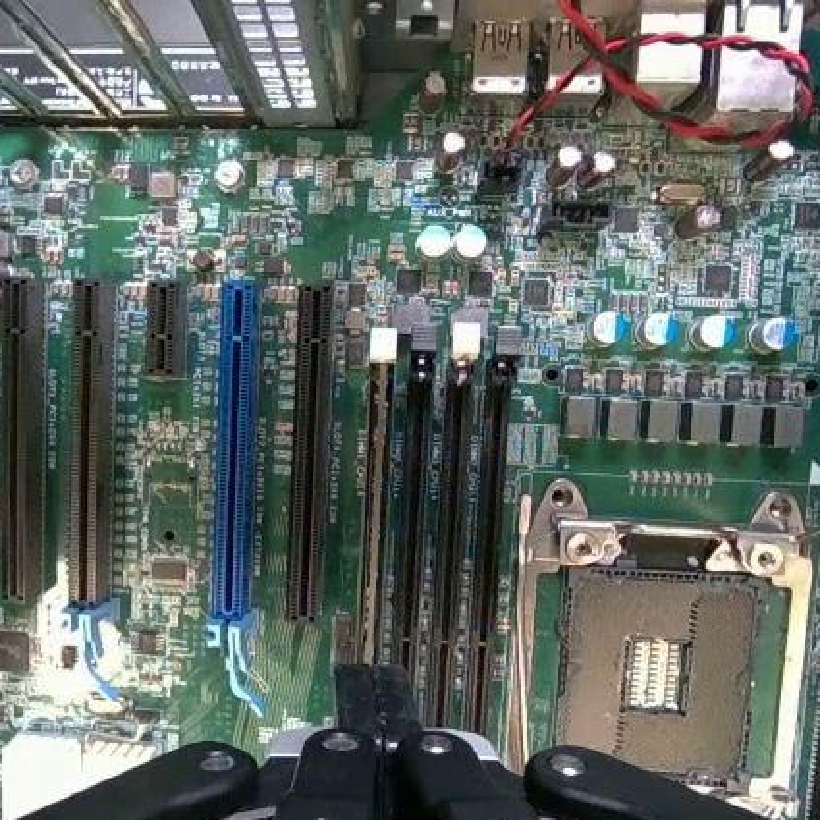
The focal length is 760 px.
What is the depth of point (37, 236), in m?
0.209
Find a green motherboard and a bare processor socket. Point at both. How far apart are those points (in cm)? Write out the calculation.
Green motherboard: pixel (178, 485), depth ≈ 21.2 cm
Bare processor socket: pixel (658, 666), depth ≈ 20.3 cm
Gap across the image ≈ 13.9 cm
Depth gap = 21.2 − 20.3 = 0.9 cm
Total distance = √(gap across the image² + depth gap²) = √(13.9² + 0.9²) = 13.9 cm
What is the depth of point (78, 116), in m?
0.203
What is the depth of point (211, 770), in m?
0.100
